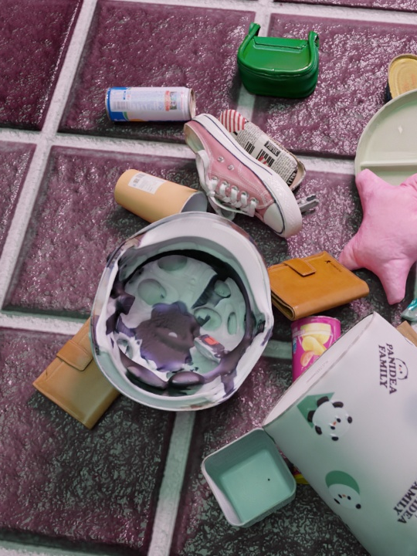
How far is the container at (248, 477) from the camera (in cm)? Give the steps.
Endpoints: (228, 443), (269, 514)
Physical size ≈ 10.1 cm
Apparent size = √((269 − 228)² + (514 − 443)²) = 82 px
Focal length ≈ 710 px
Distance from the camera = focal length × physical size ÷ apparent size = 710 × 10.1 ÷ 82 = 87.5 cm
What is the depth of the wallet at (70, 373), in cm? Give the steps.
Endpoints: (89, 318), (33, 386)
Physical size ≈ 12.1 cm
Apparent size = √((89 − 33)² + (386 − 318)²) = 88 px
Distance from the camera = focal length × physical size ÷ apparent size = 710 × 12.1 ÷ 88 = 97.6 cm
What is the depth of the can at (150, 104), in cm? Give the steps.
Endpoints: (105, 104), (195, 104)
Physical size ≈ 14.4 cm
Apparent size = 195 − 105 = 90 px
Distance from the camera = focal length × physical size ÷ apparent size = 710 × 14.4 ÷ 90 = 113.6 cm
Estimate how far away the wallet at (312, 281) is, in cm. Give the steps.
Endpoints: (272, 303), (356, 275)
Physical size ≈ 12.3 cm
Apparent size = √((356 − 272)² + (303 − 275)²) = 89 px
Distance from the camera = focal length × physical size ÷ apparent size = 710 × 12.3 ÷ 89 = 98.1 cm
